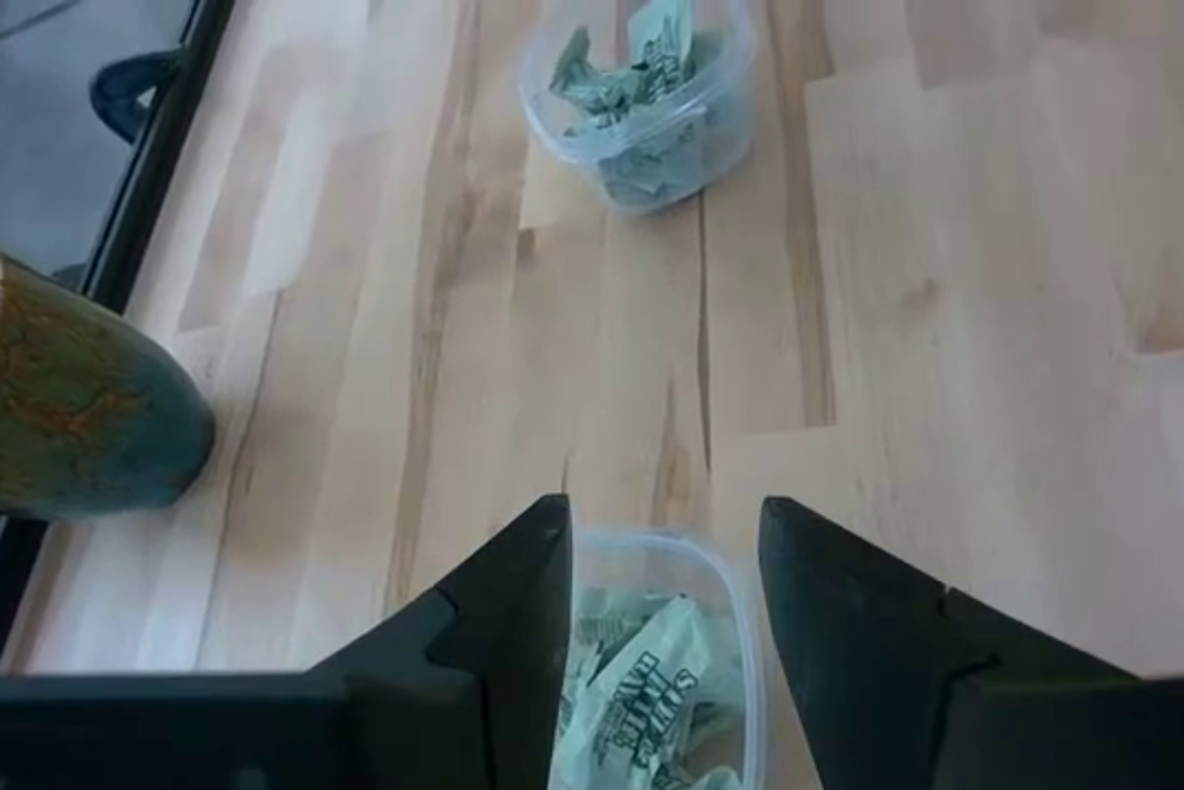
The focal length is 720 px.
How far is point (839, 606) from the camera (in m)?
0.078
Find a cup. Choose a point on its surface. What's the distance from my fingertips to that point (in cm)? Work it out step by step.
Where the fingertips would meet: at (669, 528), depth ≈ 11.0 cm
Cup: at (51, 414), depth ≈ 26.6 cm
Forward = object depth - fingertip depth = 26.6 - 11.0 = 15.6 cm
Right of the fingertips ≈ -21.8 cm
Down from the fingertips ≈ -1.5 cm
Distance = sqrt(forward^2 + right^2 + down^2) = sqrt(15.6^2 + (-21.8)^2 + (-1.5)^2) = 26.8 cm
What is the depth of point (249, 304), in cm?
37.9
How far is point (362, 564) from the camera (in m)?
0.284
